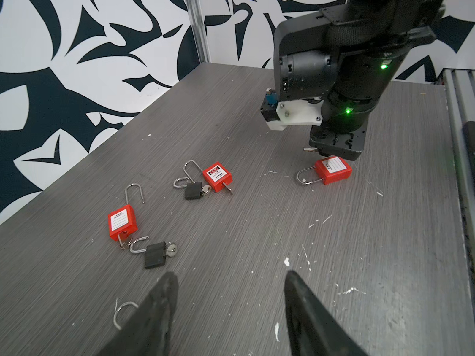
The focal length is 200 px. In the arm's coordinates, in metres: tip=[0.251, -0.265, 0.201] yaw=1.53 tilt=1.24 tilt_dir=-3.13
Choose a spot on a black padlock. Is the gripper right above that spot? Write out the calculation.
Black padlock: at (156, 254)
Spot straight below the gripper: (255, 338)
Offset right in the image: about -0.137 m
Offset up in the image: about 0.095 m
Image right, in the arm's axes = (cos(yaw), sin(yaw)) = (cos(1.53), sin(1.53)) = (0.041, 0.999)
Image up, in the arm's axes = (-sin(yaw), cos(yaw)) = (-0.999, 0.041)
Move = offset right * image right + offset up * image up = -0.137 * (0.041, 0.999) + 0.095 * (-0.999, 0.041) = (-0.101, -0.133) m
Goal = tip + move = (0.251, -0.265) + (-0.101, -0.133) = (0.150, -0.398) m
Distance to move = sqrt((-0.101)^2 + (-0.133)^2) = 0.167 m
Lined up (within 0.02 m)? 0.167 >= 0.02, so no
